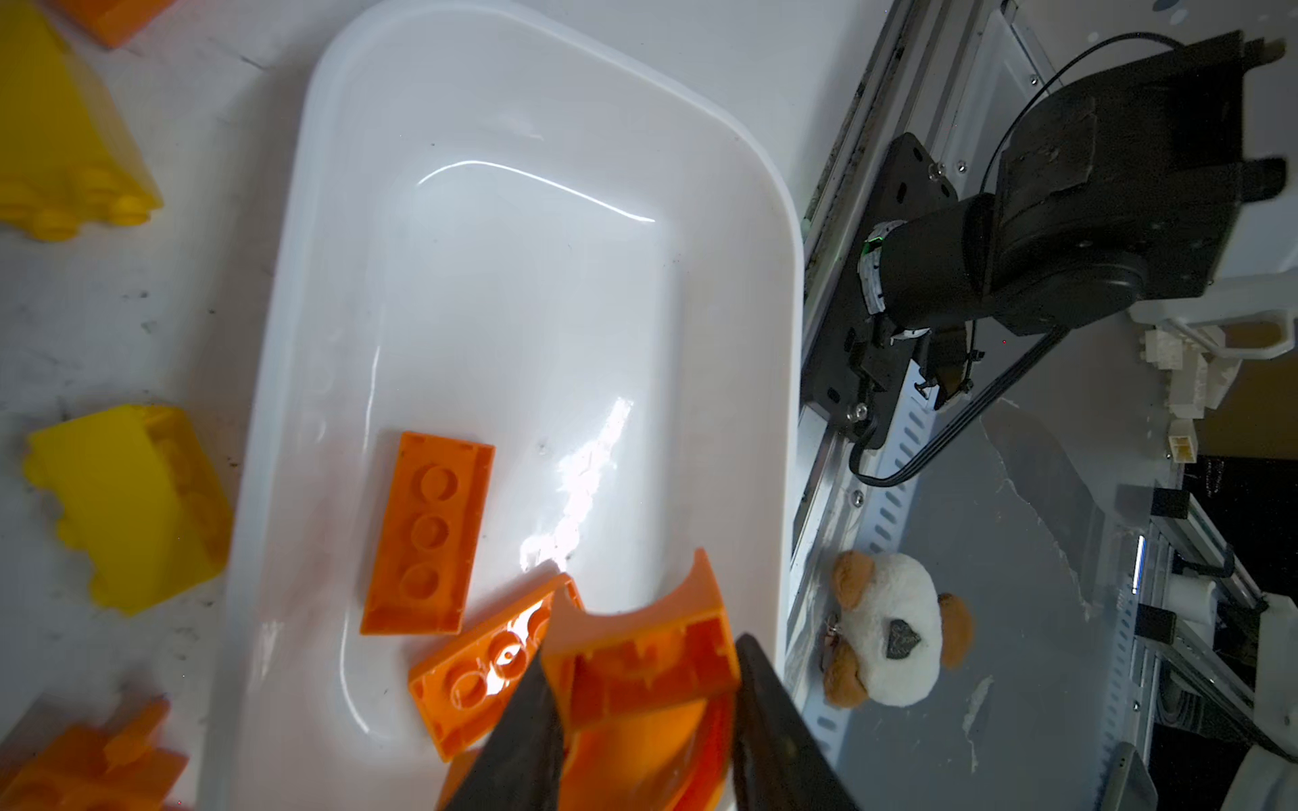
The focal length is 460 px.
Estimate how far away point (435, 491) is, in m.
0.166
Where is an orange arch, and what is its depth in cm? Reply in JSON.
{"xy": [631, 632], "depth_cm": 7.6}
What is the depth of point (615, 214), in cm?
21.4
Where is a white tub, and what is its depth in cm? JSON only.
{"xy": [533, 281], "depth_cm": 19.6}
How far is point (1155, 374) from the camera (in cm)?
50.9
